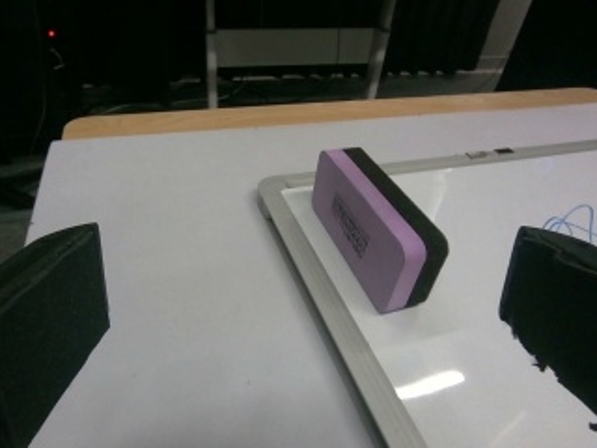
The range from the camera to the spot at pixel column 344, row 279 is 25.3 cm.
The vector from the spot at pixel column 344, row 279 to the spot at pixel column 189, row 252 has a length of 10.4 cm.
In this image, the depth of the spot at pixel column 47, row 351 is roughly 6.4 cm.
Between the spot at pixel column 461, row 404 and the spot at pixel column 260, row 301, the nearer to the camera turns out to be the spot at pixel column 461, row 404.
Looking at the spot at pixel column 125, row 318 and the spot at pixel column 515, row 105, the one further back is the spot at pixel column 515, row 105.
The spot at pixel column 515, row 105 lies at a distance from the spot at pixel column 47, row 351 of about 63.8 cm.
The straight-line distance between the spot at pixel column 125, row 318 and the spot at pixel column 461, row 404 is 18.1 cm.
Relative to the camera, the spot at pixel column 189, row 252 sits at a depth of 26.9 cm.
